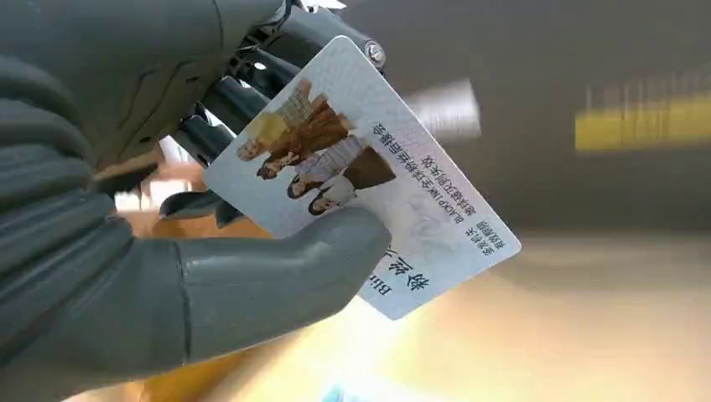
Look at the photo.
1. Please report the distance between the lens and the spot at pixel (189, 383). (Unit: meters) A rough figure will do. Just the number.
0.24
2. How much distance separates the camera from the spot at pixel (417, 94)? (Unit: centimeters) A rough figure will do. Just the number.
28
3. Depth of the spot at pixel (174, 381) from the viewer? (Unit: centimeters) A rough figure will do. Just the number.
23
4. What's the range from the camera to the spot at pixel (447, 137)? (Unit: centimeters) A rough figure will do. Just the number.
29
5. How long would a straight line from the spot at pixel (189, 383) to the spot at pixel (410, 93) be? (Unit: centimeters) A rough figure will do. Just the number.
26
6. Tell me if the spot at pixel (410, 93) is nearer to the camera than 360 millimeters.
yes
